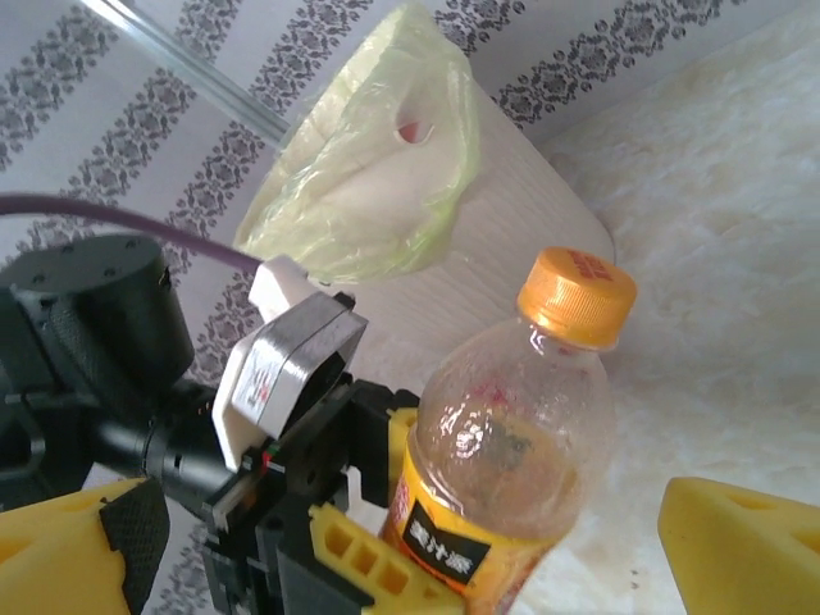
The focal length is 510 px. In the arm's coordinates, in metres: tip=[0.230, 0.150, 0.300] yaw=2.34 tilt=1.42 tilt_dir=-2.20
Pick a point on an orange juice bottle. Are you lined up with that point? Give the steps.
Orange juice bottle: pixel (510, 438)
Spot straight below the gripper: below the image
Error right in the image: about -0.010 m
Error up in the image: about 0.044 m
Image right, in the arm's axes = (cos(yaw), sin(yaw)) = (cos(2.34), sin(2.34)) = (-0.696, 0.718)
Image up, in the arm's axes = (-sin(yaw), cos(yaw)) = (-0.718, -0.696)
Move = error right * image right + error up * image up = -0.010 * (-0.696, 0.718) + 0.044 * (-0.718, -0.696) = (-0.025, -0.038) m
New position = tip + move = (0.230, 0.150) + (-0.025, -0.038) = (0.205, 0.112) m
Distance to move = sqrt((-0.025)^2 + (-0.038)^2) = 0.045 m
Lined up (within 0.02 m)? 0.045 >= 0.02, so no
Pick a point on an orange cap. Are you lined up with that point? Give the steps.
Orange cap: pixel (577, 295)
Spot straight below the gripper: below the image
Error right in the image: about 0.033 m
Error up in the image: about 0.057 m
Image right, in the arm's axes = (cos(yaw), sin(yaw)) = (cos(2.34), sin(2.34)) = (-0.696, 0.718)
Image up, in the arm's axes = (-sin(yaw), cos(yaw)) = (-0.718, -0.696)
Move = error right * image right + error up * image up = 0.033 * (-0.696, 0.718) + 0.057 * (-0.718, -0.696) = (-0.064, -0.016) m
New position = tip + move = (0.230, 0.150) + (-0.064, -0.016) = (0.166, 0.134) m
Distance to move = sqrt((-0.064)^2 + (-0.016)^2) = 0.066 m
Lined up (within 0.02 m)? 0.066 >= 0.02, so no
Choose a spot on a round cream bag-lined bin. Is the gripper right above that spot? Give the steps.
Round cream bag-lined bin: pixel (365, 173)
Spot straight below the gripper: below the image
Error right in the image: about -0.063 m
Error up in the image: about 0.279 m
Image right, in the arm's axes = (cos(yaw), sin(yaw)) = (cos(2.34), sin(2.34)) = (-0.696, 0.718)
Image up, in the arm's axes = (-sin(yaw), cos(yaw)) = (-0.718, -0.696)
Move = error right * image right + error up * image up = -0.063 * (-0.696, 0.718) + 0.279 * (-0.718, -0.696) = (-0.156, -0.239) m
New position = tip + move = (0.230, 0.150) + (-0.156, -0.239) = (0.074, -0.089) m
Distance to move = sqrt((-0.156)^2 + (-0.239)^2) = 0.285 m
Lined up (within 0.02 m)? 0.285 >= 0.02, so no
